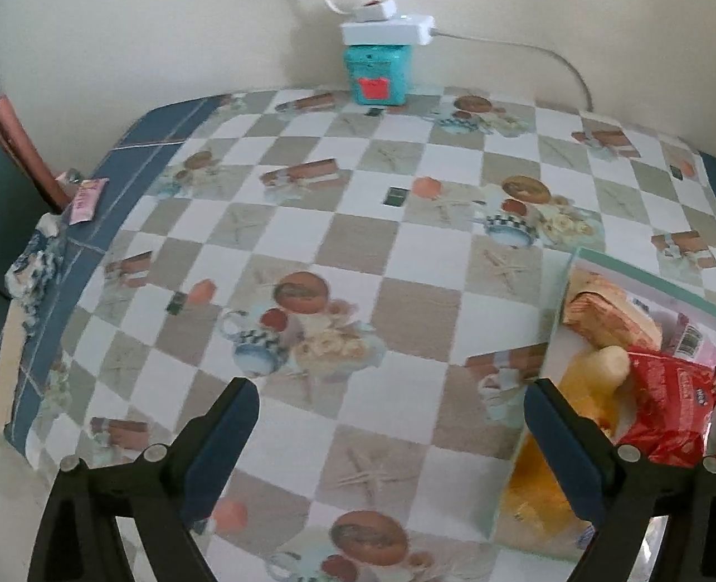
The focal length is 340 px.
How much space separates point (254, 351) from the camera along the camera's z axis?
0.27 metres

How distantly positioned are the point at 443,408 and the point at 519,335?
8.1 cm

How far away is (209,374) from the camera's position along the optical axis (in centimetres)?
26.4

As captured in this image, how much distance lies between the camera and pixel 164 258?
34.2 centimetres

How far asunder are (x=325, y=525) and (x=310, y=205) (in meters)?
0.29

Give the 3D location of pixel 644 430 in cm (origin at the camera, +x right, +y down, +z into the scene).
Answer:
(16.9, 8.6, 13.9)

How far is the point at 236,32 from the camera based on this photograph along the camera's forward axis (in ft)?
1.38

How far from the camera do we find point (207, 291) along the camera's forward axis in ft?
1.01

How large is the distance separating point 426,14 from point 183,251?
1.382 feet

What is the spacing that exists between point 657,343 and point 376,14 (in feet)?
1.45

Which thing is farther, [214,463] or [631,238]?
[631,238]

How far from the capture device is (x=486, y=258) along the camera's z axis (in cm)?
27.5

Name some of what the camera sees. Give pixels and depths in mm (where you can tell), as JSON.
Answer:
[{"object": "pink wrapper", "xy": [87, 198]}, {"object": "yellow pack", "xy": [597, 378], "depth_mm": 175}]

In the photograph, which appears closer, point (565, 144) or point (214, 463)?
point (214, 463)

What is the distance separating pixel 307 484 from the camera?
0.689ft

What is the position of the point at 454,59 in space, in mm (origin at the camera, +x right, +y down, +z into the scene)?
(128, -324, 384)

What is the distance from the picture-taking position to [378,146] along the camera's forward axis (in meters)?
0.37

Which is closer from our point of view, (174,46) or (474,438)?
(474,438)
